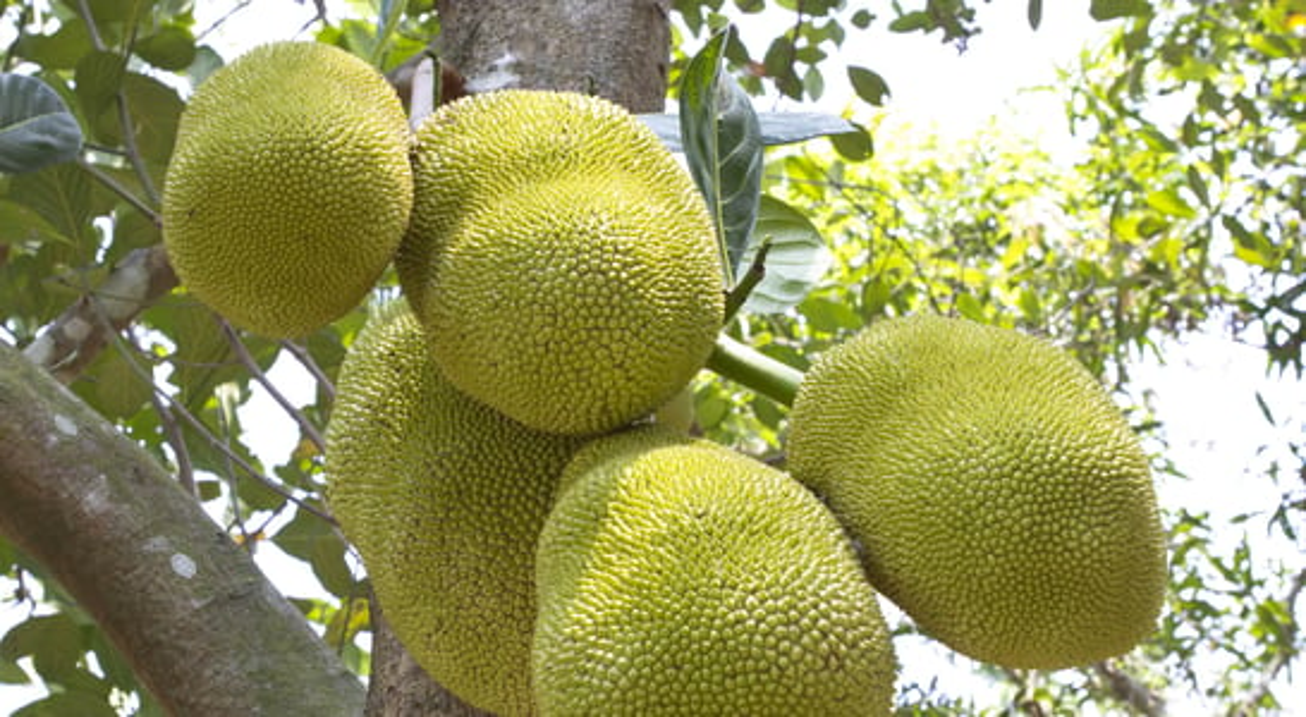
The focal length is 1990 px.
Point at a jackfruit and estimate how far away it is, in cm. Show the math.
Pixel: (984, 488)
Edge pixels: (831, 350), (1146, 632)
Size in the image = √((1146 - 831)² + (632 - 350)²) = 423 px
True size ≈ 28.3 cm
Depth = focal length · true size / size in the image = 1990 · 28.3 / 423 = 133.1 cm
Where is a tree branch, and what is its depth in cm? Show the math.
Pixel: (104, 314)
Edge pixels: (41, 366), (166, 256)
Size in the image = √((166 - 41)² + (366 - 256)²) = 167 px
True size ≈ 18.2 cm
Depth = focal length · true size / size in the image = 1990 · 18.2 / 167 = 216.9 cm
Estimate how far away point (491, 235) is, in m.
1.37
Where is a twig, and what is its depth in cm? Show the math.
Pixel: (223, 445)
Edge pixels: (113, 335), (333, 524)
Size in the image = √((333 - 113)² + (524 - 335)²) = 290 px
True size ≈ 30.8 cm
Depth = focal length · true size / size in the image = 1990 · 30.8 / 290 = 211.4 cm
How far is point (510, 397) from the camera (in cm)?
137.0
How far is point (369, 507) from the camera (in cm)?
145.2
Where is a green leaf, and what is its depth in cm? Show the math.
Pixel: (723, 146)
Edge pixels: (709, 41), (733, 285)
Size in the image = √((733 - 709)² + (285 - 41)²) = 245 px
True size ≈ 18.6 cm
Depth = focal length · true size / size in the image = 1990 · 18.6 / 245 = 151.1 cm
